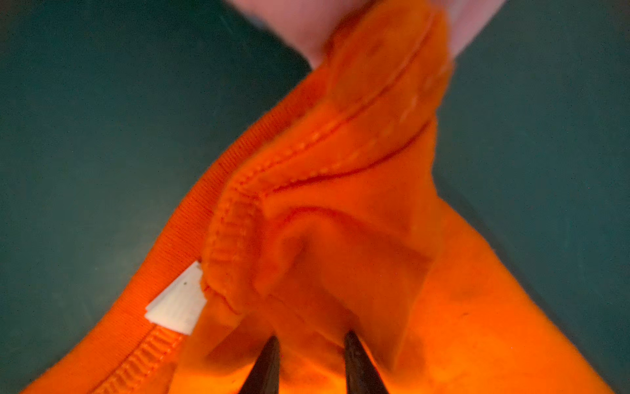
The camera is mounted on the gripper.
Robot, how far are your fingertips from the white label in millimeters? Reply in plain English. 55 mm, roughly.
